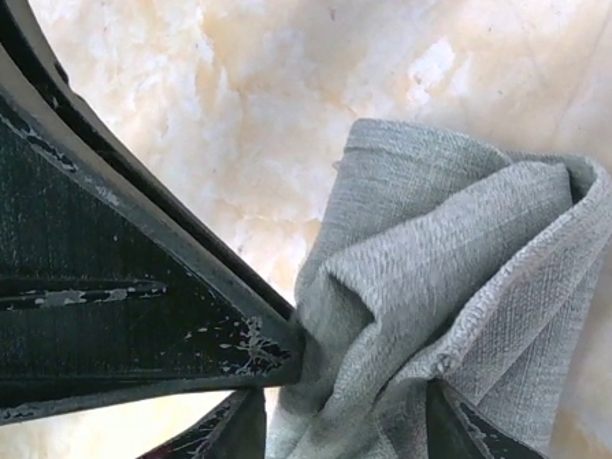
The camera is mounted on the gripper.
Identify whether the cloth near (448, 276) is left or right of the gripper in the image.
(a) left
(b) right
b
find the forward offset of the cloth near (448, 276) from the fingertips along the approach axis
1.4 centimeters.
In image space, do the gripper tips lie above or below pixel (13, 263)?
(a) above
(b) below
b
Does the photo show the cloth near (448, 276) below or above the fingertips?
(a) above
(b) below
a
